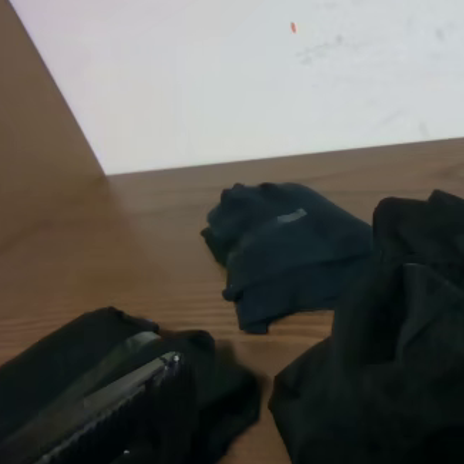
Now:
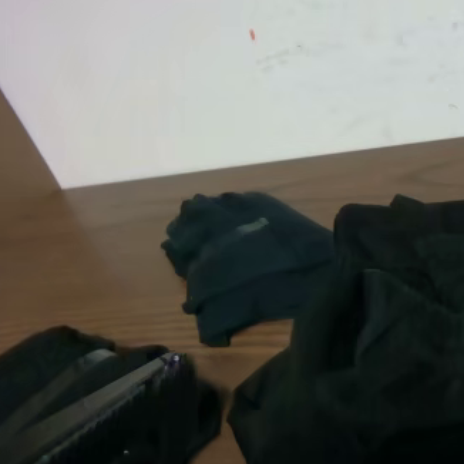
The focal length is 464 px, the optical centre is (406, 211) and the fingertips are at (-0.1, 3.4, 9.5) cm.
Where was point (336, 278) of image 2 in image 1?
[376, 271]
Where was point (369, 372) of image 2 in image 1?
[412, 366]
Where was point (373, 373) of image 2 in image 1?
[416, 368]
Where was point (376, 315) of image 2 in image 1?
[417, 309]
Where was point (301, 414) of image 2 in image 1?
[344, 405]
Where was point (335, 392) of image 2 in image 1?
[378, 384]
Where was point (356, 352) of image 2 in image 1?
[398, 346]
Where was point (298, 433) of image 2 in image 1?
[341, 423]
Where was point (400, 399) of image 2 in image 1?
[444, 395]
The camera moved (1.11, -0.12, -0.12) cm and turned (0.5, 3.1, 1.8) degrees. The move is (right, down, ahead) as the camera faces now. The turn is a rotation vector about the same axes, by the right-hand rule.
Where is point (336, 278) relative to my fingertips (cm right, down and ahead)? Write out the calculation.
Match in image 1: (376, 271)
Lens distortion: small
Without the rotation = (376, 271) rotated by (-0.5, -3.1, -1.8) degrees = (353, 277)
Disparity in x = 353 - 336 = 17 px
Pixels from centre = 353 - 406 = -53 px
Depth = (focal length · move right - pixels from centre · move ahead) / disparity = (464 · 1.11 - (-53) · (-0.12)) / 17 = (515.04 - 6.36) / 17 = 508.68 / 17 = 29.9 cm
Right of the camera = (x - centre x) · depth / focal length = (336 - 406) · 29.9 / 464 = -4.5 cm
Down from the camera = (y - centre y) · depth / focal length = (278 - 211) · 29.9 / 464 = 4.3 cm
From the fingertips = (right, down, depth) - fingertips = (-4.5, 4.3, 29.9) - (-0.1, 3.4, 9.5) = (-4.4, 0.9, 20.4) cm
Is that point where the fingertips would close? no
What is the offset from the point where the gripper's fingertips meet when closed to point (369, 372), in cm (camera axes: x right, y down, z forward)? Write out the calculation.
Match in image 1: (412, 366)
Lens distortion: small
Without the rotation = (412, 366) rotated by (-0.5, -3.1, -1.8) degrees = (392, 371)
Disparity in x = 392 - 369 = 23 px
Pixels from centre = 392 - 406 = -14 px
Depth = (focal length · move right - pixels from centre · move ahead) / disparity = (464 · 1.11 - (-14) · (-0.12)) / 23 = (515.04 - 1.68) / 23 = 513.36 / 23 = 22.3 cm
Right of the camera = (x - centre x) · depth / focal length = (369 - 406) · 22.3 / 464 = -1.8 cm
Down from the camera = (y - centre y) · depth / focal length = (372 - 211) · 22.3 / 464 = 7.7 cm
From the fingertips = (right, down, depth) - fingertips = (-1.8, 7.7, 22.3) - (-0.1, 3.4, 9.5) = (-1.7, 4.3, 12.8) cm
Is that point where the fingertips would close? no
